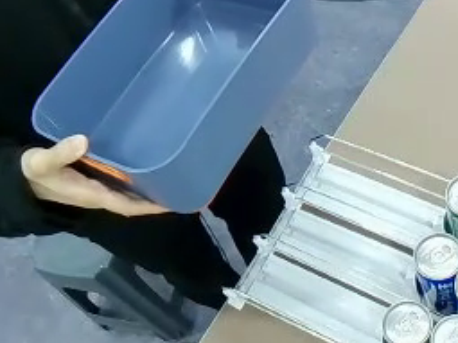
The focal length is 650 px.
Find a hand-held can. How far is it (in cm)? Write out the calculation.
Location: (406, 324)
Edges: (383, 336), (430, 336)
Size in pixels = 430 - 383 = 47 px
Physical size: about 4.7 cm
Distance = focal length * physical size / size in pixels = 650 * 4.7 / 47 = 65.0 cm
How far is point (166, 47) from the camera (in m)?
0.711
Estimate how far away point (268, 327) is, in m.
0.809
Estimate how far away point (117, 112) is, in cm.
68.6
